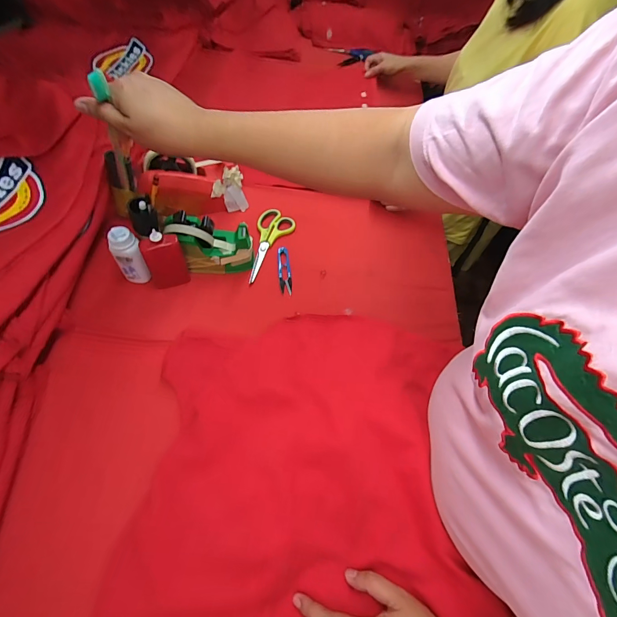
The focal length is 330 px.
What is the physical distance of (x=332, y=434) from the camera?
1.395ft

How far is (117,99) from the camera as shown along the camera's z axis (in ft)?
1.224

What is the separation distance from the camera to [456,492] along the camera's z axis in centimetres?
32.1

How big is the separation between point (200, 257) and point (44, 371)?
0.914 ft

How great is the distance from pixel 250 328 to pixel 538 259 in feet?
1.314

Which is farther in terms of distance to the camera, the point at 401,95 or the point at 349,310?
the point at 401,95

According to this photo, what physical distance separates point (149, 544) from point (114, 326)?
315 millimetres

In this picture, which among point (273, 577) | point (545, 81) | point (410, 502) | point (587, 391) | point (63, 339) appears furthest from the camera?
point (63, 339)

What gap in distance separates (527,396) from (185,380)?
420 millimetres

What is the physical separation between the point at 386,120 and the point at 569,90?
169 millimetres

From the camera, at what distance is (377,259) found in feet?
2.193

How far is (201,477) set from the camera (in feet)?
1.336

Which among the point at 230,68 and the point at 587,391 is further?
the point at 230,68

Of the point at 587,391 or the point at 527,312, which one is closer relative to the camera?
the point at 587,391

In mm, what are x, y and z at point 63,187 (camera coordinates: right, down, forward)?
(-401, -197, 560)

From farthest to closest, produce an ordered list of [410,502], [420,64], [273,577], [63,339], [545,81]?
1. [420,64]
2. [63,339]
3. [410,502]
4. [273,577]
5. [545,81]

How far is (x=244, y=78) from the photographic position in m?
1.074

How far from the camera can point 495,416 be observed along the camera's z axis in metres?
0.246

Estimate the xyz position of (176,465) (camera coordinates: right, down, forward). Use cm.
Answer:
(-16.6, 19.9, 41.7)

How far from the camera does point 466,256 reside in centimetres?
103.0

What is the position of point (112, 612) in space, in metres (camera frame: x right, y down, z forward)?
(-0.197, 0.307, 0.329)

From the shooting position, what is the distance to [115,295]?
559 millimetres

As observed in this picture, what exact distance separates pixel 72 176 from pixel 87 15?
0.677 meters
